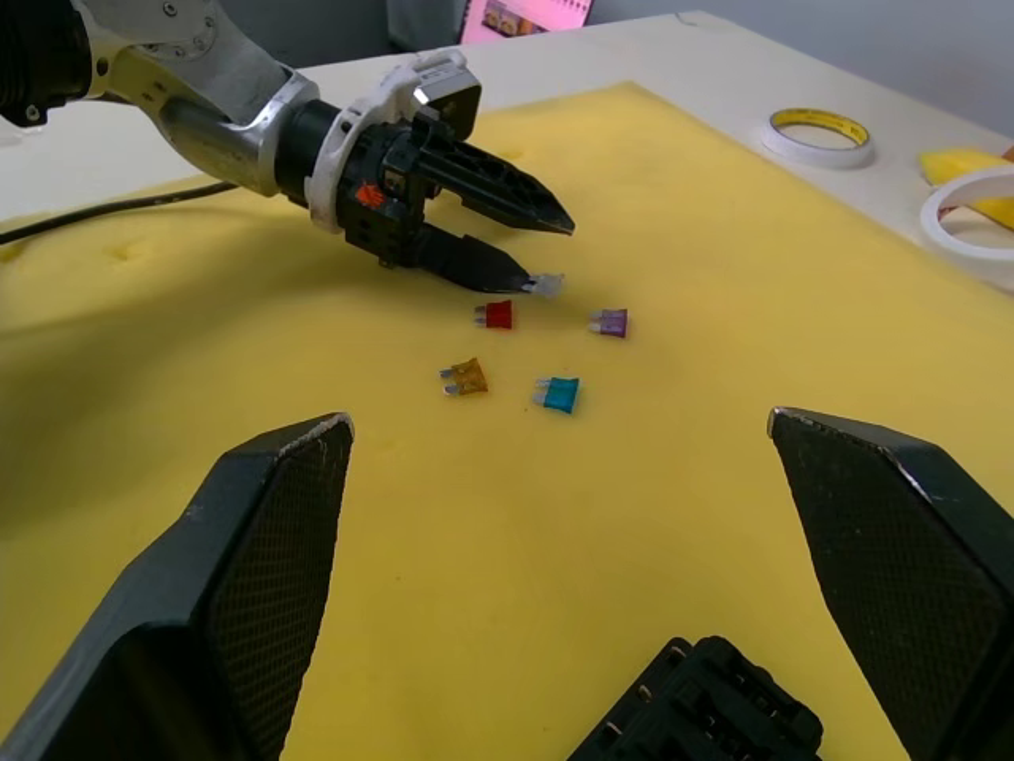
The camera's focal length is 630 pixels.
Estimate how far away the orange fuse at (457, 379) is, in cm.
28.2
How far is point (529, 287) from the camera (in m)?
0.328
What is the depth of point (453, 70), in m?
0.340
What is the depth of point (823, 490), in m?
0.089
